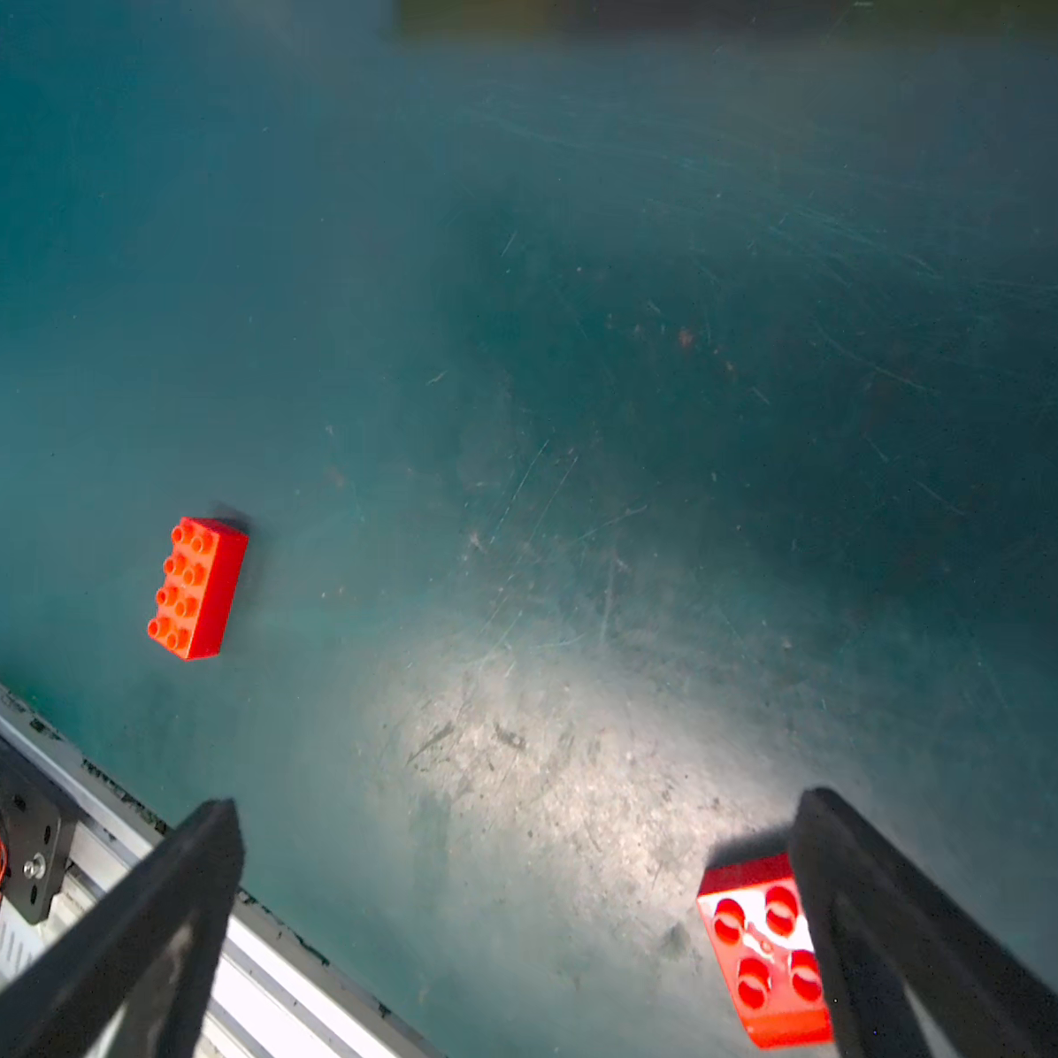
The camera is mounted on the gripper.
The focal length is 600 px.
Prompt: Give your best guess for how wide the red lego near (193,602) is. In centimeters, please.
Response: Roughly 3.6 cm.

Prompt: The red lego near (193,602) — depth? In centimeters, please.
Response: Roughly 30.3 cm.

